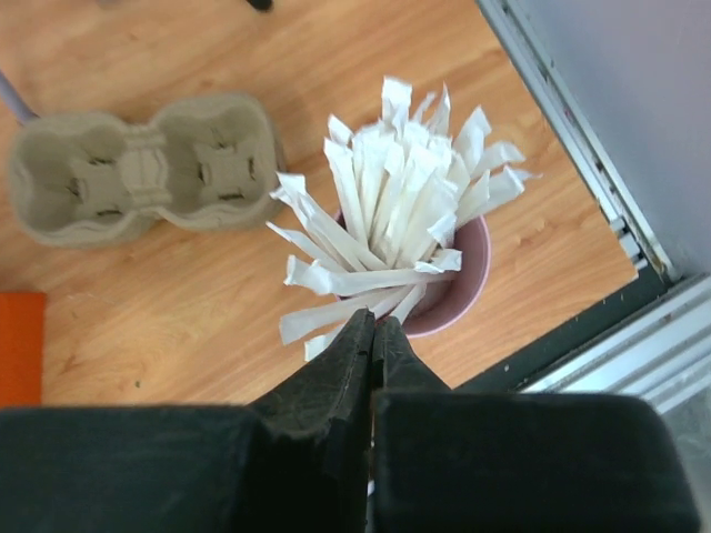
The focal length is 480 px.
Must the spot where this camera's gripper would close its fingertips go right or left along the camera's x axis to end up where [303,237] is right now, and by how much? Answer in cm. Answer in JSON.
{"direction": "left", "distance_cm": 3.2}

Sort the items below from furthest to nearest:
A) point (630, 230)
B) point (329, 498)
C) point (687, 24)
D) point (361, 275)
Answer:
point (630, 230), point (687, 24), point (361, 275), point (329, 498)

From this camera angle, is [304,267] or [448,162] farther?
[304,267]

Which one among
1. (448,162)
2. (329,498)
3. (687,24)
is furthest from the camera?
(687,24)

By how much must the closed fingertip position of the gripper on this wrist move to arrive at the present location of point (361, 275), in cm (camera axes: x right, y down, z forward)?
(-0.3, -1.2, 9.0)

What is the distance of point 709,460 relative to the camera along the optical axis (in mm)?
427

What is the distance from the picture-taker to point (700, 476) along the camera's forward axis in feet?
1.402

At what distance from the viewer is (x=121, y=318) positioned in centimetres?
46.4

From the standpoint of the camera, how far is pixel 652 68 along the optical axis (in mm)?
357

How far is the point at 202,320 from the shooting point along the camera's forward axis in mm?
459

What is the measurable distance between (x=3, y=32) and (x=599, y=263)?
60.9 cm

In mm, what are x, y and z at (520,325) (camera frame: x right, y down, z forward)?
(157, 57, 442)

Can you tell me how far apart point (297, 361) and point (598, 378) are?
0.288 meters

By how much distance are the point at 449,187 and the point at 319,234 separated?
0.225ft

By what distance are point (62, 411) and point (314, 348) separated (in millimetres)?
215

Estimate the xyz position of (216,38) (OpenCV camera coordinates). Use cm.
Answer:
(-13.2, -21.8, 46.4)

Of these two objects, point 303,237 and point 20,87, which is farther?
point 20,87

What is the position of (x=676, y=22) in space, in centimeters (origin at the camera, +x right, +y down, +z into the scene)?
(22.5, -17.1, 31.3)

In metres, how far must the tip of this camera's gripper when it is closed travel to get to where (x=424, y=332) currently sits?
0.146

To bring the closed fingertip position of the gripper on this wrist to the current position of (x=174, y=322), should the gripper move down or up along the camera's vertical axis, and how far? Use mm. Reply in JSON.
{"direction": "down", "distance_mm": 35}

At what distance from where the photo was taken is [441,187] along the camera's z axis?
0.719ft

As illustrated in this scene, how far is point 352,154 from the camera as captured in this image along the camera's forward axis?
230 millimetres

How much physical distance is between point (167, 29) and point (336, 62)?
0.165 meters

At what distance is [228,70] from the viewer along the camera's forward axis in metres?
0.463

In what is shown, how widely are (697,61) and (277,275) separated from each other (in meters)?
0.377

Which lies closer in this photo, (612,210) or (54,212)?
(54,212)

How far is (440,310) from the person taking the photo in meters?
0.303
